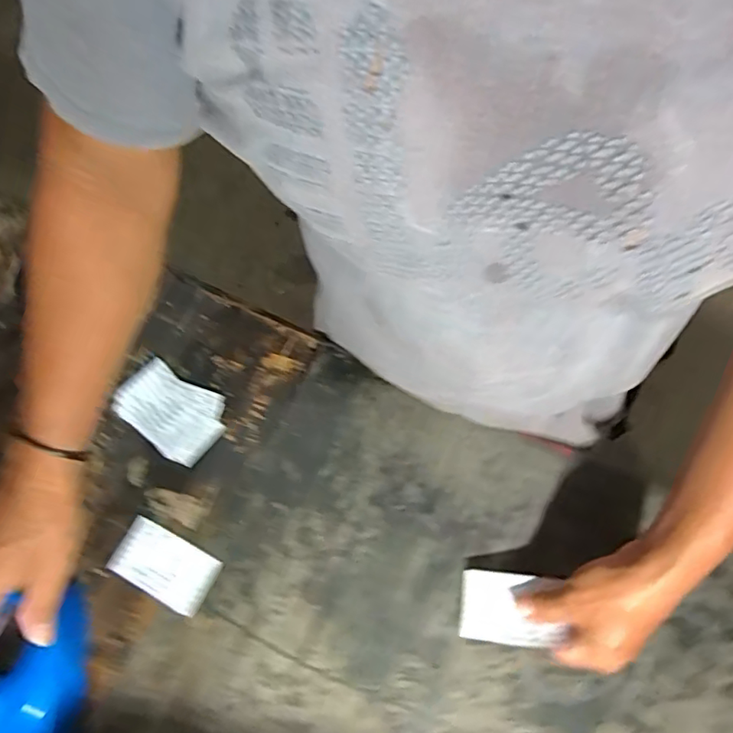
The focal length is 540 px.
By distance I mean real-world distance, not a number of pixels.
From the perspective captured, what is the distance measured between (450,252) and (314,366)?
31.3 cm

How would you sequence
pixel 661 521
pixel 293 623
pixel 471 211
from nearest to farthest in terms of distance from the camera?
pixel 471 211 < pixel 661 521 < pixel 293 623

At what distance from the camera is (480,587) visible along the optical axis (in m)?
0.471

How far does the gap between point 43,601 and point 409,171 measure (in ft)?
1.283

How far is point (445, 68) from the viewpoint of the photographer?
0.595 ft

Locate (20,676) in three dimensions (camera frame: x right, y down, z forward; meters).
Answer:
(-0.273, 0.244, 0.428)

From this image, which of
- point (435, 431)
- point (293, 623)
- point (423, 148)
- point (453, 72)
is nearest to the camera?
point (453, 72)

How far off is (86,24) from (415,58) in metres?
0.166

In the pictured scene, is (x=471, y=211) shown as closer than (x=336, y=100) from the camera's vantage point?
No

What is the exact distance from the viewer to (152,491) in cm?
52.5

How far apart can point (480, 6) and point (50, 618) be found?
0.461m

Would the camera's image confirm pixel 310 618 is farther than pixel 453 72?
Yes

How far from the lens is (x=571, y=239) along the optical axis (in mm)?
229

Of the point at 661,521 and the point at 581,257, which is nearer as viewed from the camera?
the point at 581,257

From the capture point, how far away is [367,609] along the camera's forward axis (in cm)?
48.7

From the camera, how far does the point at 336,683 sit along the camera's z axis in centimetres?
46.7

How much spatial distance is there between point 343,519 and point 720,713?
35.5 cm

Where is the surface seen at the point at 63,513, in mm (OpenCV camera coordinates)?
(-218, 106, 390)

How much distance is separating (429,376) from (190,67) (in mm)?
225

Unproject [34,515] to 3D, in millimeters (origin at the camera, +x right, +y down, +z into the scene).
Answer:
(-232, 104, 378)

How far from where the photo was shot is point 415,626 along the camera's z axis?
18.90 inches

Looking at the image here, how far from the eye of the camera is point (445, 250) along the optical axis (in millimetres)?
255

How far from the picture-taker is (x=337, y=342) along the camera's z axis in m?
0.561
